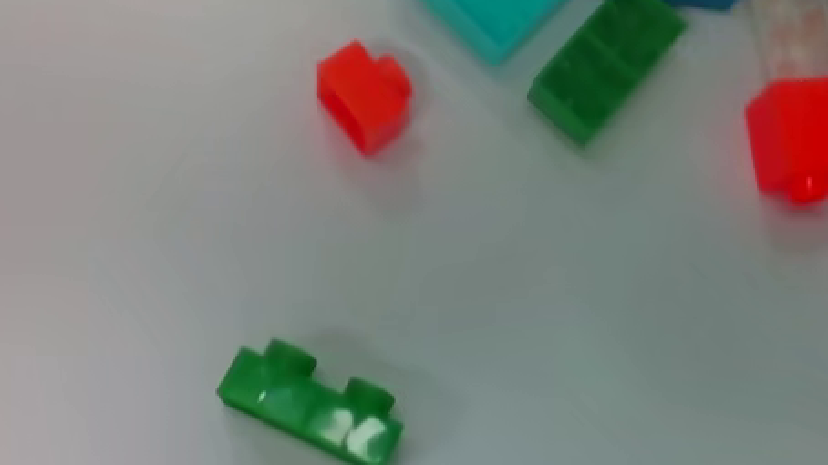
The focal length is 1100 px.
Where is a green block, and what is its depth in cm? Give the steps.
Pixel: (312, 407)
Endpoints: (231, 362), (398, 441)
Span in pixels = sqrt((398 - 231)^2 + (441 - 362)^2) = 185 px
Actual span: about 3.2 cm
Depth = focal length * actual span / span in pixels = 1100 * 3.2 / 185 = 19.0 cm
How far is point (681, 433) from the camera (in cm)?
22.0
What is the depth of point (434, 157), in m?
0.22
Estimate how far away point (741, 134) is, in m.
0.23
